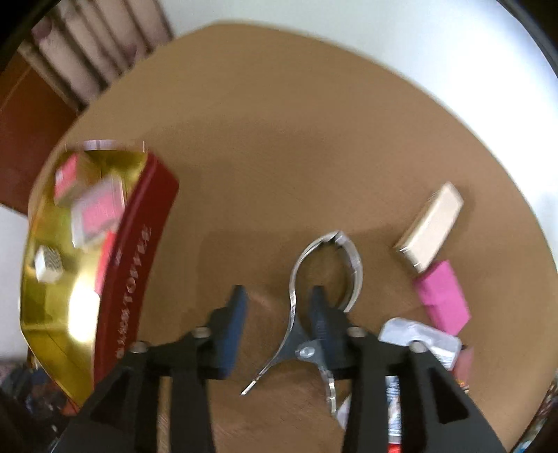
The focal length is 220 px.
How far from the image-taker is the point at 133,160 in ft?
0.46

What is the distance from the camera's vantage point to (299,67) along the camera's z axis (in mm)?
208

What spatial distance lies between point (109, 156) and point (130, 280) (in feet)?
0.41

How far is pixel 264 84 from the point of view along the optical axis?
200mm

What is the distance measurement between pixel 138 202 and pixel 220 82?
7.56 inches

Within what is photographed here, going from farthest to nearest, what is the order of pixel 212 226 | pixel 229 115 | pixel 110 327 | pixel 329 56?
pixel 329 56 → pixel 229 115 → pixel 212 226 → pixel 110 327

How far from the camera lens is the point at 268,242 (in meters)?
0.15

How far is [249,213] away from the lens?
160mm

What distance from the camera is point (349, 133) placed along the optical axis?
17.5cm

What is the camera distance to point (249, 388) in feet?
0.41

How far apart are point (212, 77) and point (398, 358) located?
32.0cm

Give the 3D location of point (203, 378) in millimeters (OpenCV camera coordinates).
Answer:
(-25, 48, 58)

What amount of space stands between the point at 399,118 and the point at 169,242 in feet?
0.84

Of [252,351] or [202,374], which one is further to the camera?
[252,351]

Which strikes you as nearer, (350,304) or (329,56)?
(350,304)

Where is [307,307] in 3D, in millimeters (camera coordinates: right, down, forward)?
(21, 48, 140)

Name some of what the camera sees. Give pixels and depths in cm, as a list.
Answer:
- beige box [430,228]: 13.2 cm
- brown table [279,139]: 17.6 cm
- pink block [443,296]: 12.0 cm

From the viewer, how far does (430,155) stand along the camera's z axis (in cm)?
16.6
